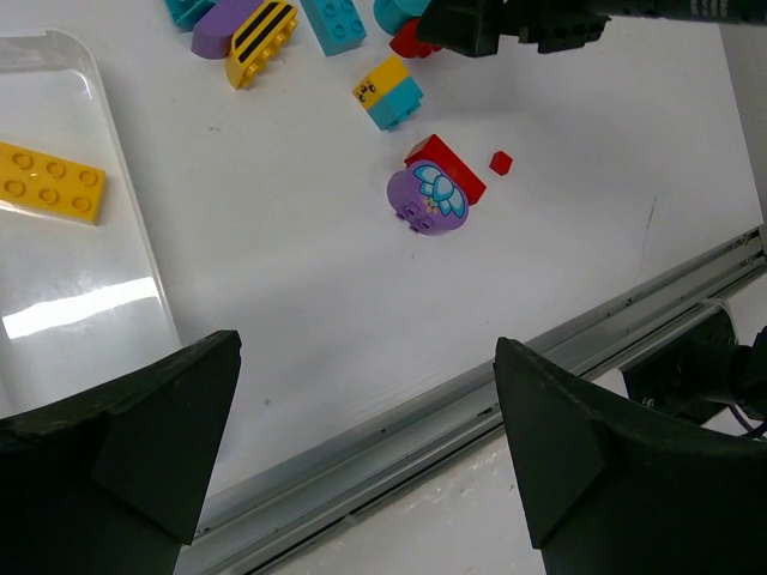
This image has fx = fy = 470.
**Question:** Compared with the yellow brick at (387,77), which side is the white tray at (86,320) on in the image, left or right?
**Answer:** Left.

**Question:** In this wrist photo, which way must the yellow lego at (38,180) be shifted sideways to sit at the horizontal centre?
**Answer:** Right.

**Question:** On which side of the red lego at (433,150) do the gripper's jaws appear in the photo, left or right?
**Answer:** Left.

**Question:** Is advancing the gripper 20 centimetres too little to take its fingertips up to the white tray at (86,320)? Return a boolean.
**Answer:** False

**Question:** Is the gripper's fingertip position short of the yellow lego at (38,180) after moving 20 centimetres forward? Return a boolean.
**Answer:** False

